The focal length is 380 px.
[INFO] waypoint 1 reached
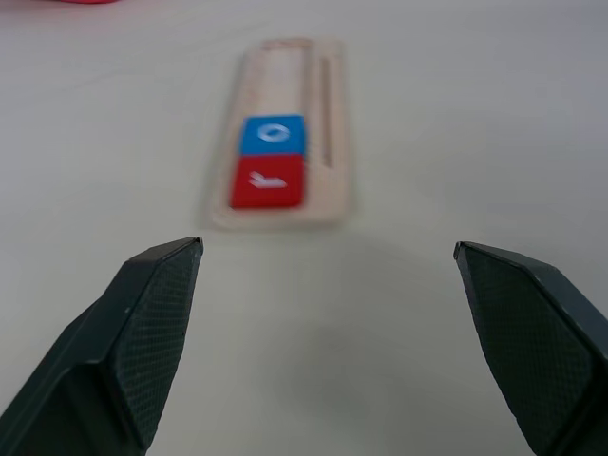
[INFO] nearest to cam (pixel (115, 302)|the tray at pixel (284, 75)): pixel (115, 302)
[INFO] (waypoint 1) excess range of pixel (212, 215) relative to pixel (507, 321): 9 centimetres
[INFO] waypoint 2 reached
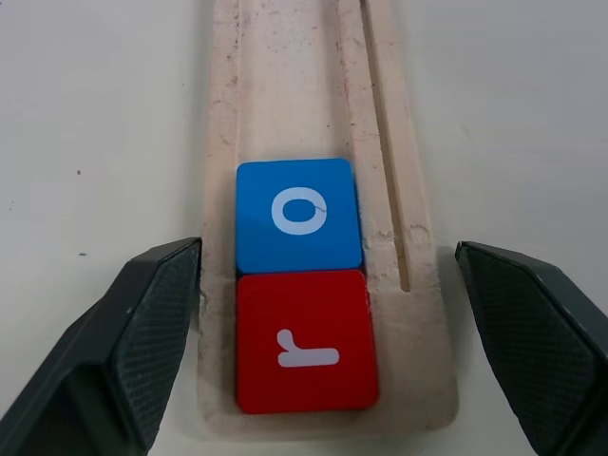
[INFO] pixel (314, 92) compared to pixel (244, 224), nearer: pixel (244, 224)
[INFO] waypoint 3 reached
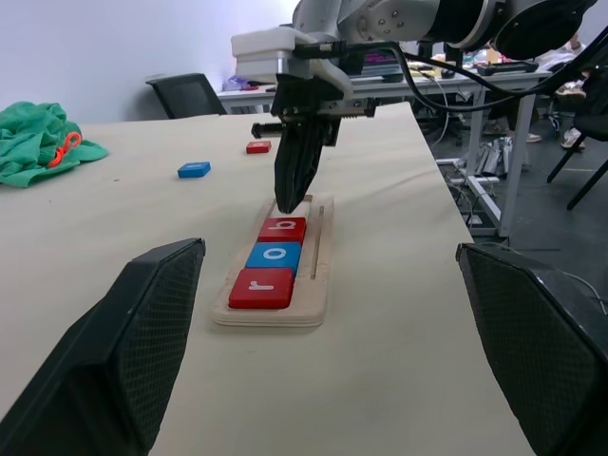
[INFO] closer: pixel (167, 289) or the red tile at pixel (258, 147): pixel (167, 289)
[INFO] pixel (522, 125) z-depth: 129 centimetres
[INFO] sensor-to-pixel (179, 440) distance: 12 centimetres
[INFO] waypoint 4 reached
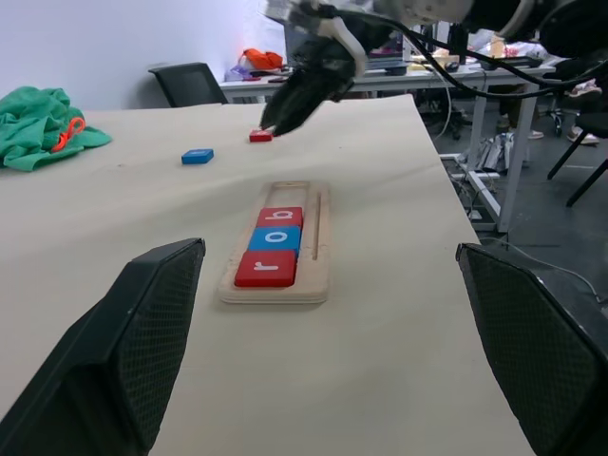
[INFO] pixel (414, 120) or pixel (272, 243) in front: pixel (272, 243)
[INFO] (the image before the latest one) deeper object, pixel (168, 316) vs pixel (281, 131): pixel (281, 131)
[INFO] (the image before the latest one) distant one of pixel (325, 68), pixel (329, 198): pixel (329, 198)
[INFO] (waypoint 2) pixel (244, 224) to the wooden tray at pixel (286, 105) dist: 5 centimetres
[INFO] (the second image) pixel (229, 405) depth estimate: 9 centimetres
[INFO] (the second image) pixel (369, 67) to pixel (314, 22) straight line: 3 centimetres
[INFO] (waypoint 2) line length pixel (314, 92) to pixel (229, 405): 9 centimetres
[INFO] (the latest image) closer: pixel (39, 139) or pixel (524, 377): pixel (524, 377)
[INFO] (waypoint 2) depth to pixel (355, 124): 11 centimetres
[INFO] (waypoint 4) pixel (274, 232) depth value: 24 centimetres
